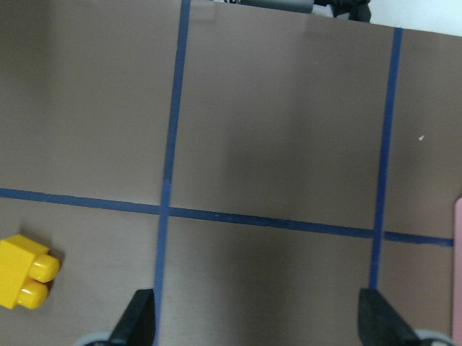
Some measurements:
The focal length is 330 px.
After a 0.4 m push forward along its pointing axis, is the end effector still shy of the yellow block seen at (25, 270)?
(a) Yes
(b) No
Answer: (b) No
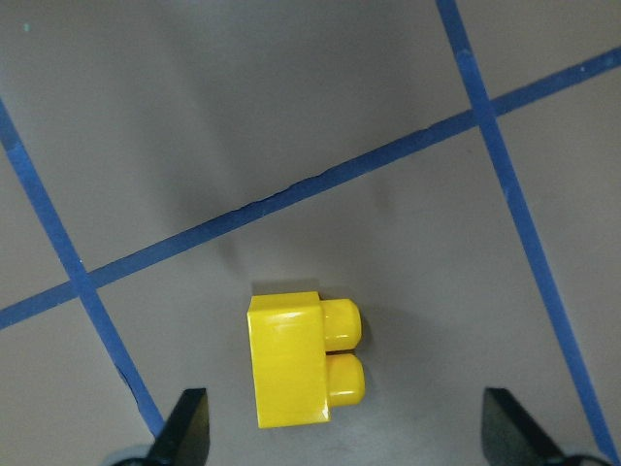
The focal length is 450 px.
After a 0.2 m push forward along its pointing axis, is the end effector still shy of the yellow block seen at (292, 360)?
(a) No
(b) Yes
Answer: (a) No
